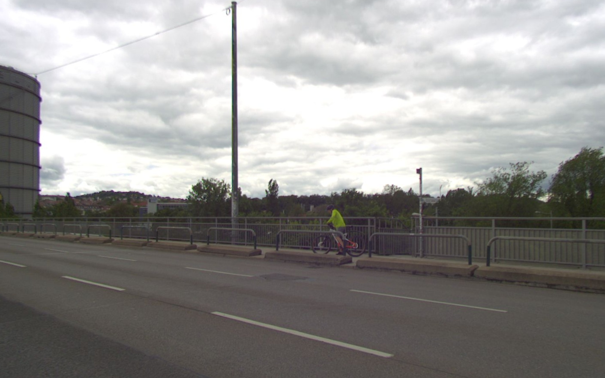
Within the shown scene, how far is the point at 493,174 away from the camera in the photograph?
52.3m

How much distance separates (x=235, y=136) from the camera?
847 inches

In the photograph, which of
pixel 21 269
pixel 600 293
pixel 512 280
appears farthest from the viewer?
pixel 21 269

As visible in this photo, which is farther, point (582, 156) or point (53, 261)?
point (582, 156)

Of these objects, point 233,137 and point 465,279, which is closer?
point 465,279

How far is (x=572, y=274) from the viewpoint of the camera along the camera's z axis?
33.7 feet

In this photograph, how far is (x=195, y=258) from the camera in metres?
15.7

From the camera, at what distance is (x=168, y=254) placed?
58.2 feet

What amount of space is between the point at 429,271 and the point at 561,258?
383cm

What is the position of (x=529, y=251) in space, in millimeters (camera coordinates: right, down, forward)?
(6352, 1709, 11772)

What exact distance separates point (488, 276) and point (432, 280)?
4.04ft

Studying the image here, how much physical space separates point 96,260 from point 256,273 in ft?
21.5

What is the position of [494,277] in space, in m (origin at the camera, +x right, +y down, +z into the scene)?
(4.34, 1.94, 9.52)

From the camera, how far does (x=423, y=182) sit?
552 inches

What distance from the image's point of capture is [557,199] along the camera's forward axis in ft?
180

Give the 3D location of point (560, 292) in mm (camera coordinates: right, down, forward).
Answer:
(5137, 1993, 8360)

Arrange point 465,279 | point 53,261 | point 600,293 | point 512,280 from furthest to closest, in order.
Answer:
point 53,261 → point 465,279 → point 512,280 → point 600,293

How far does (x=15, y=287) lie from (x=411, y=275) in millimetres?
8824

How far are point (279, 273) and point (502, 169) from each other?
160 feet

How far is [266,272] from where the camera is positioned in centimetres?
1142

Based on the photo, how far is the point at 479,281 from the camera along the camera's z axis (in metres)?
9.72

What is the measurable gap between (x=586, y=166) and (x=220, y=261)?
54667 mm

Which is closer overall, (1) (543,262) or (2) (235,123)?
(1) (543,262)
